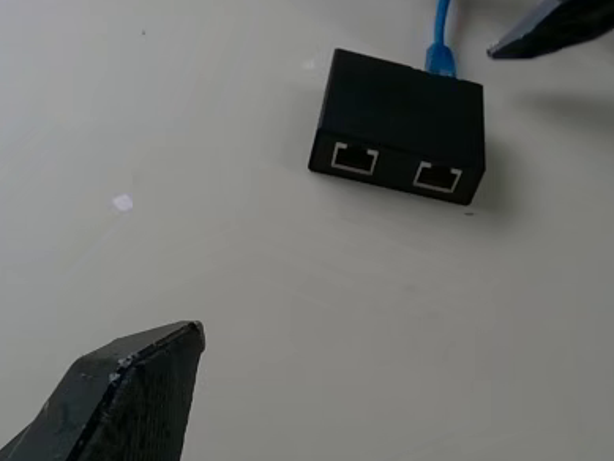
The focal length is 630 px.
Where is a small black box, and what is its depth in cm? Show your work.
Location: (400, 127)
Edges: (322, 109), (483, 145)
Size in pixels = √((483 - 322)² + (145 - 109)²) = 165 px
Physical size ≈ 5.7 cm
Depth = focal length × physical size / size in pixels = 630 × 5.7 / 165 = 21.8 cm
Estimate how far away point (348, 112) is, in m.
0.210
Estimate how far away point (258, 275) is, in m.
0.185
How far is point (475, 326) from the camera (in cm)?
19.1
